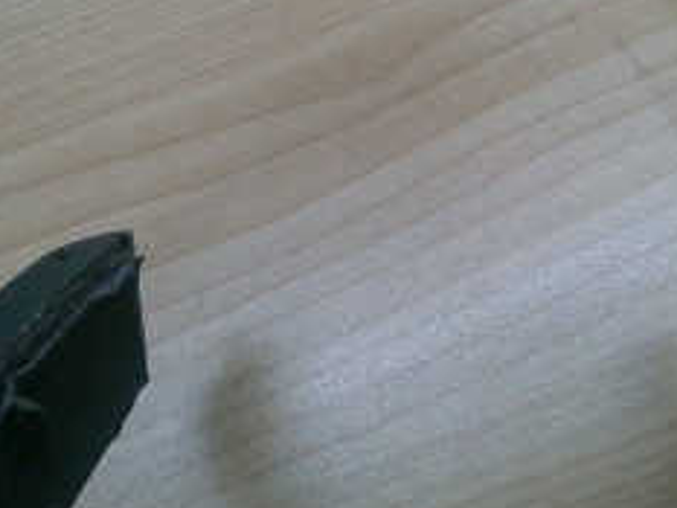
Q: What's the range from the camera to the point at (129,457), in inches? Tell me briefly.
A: Around 4.7 inches.
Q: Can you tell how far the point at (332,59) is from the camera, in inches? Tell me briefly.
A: 5.6 inches or so.
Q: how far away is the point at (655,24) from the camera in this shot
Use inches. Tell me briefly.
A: The point at (655,24) sits about 5.2 inches away.
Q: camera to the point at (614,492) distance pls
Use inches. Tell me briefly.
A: Around 4.1 inches.
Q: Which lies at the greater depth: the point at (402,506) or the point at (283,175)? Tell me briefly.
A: Probably the point at (283,175).
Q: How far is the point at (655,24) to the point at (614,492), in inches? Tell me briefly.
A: approx 3.8 inches
